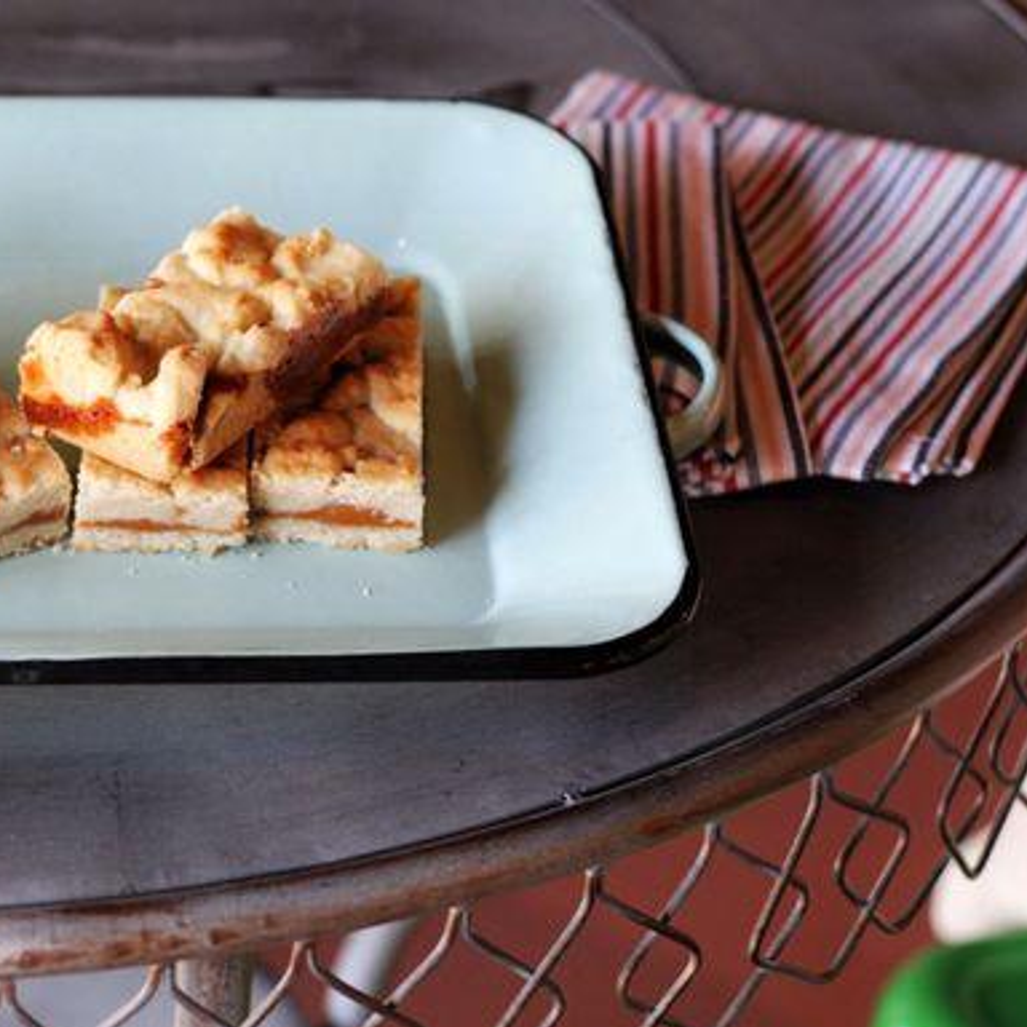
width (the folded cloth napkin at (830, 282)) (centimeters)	20
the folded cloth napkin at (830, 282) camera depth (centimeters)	109
